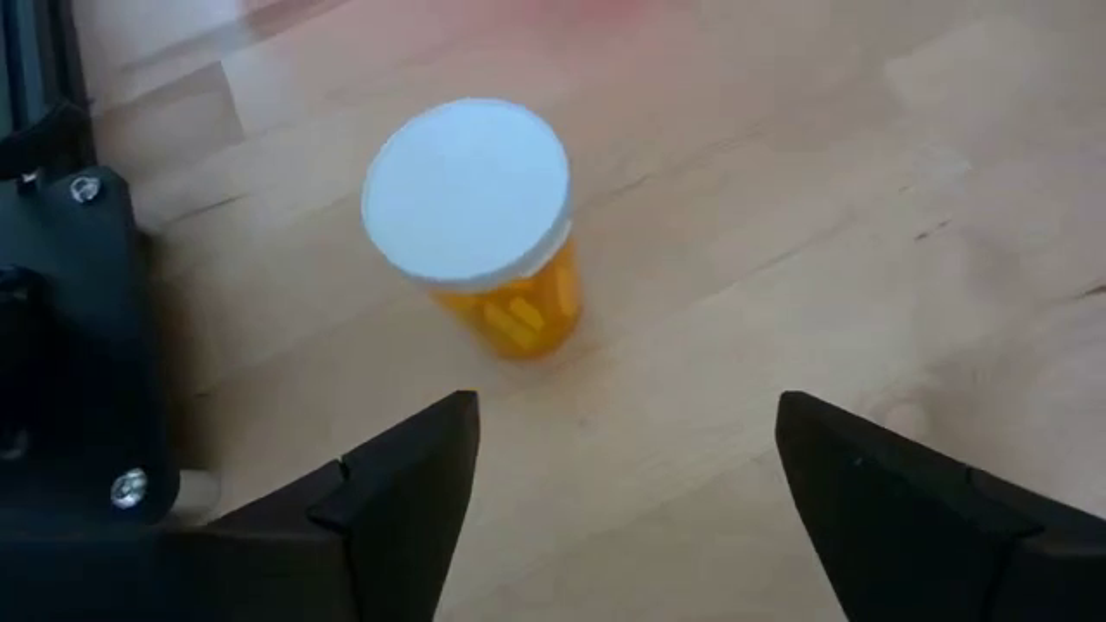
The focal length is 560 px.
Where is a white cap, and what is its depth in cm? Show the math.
Location: (467, 208)
Endpoints: (363, 195), (567, 195)
Size in the image = 567 - 363 = 204 px
Actual size ≈ 4.3 cm
Distance from the camera = focal length × actual size / size in the image = 560 × 4.3 / 204 = 11.8 cm
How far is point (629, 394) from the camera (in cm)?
16.0
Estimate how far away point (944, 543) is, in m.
0.062
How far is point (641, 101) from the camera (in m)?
0.197
